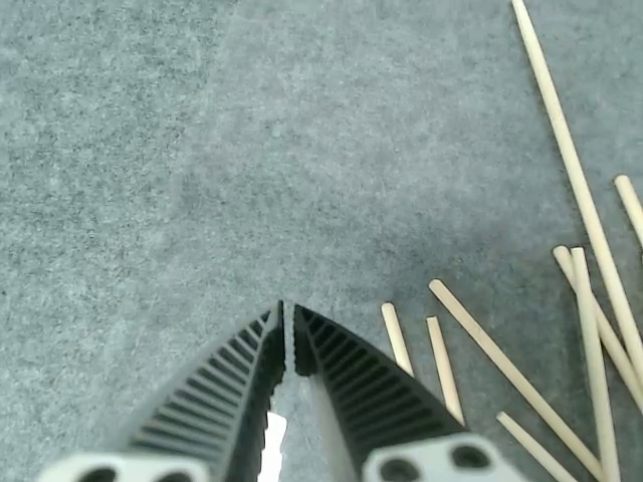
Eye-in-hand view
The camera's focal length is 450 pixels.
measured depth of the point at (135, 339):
8.4 inches
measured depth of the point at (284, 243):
8.5 inches
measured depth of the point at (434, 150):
8.5 inches
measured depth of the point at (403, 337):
8.0 inches
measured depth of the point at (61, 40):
9.4 inches
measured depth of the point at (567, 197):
8.2 inches
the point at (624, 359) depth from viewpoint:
7.6 inches
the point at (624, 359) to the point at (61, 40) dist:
12.3 inches
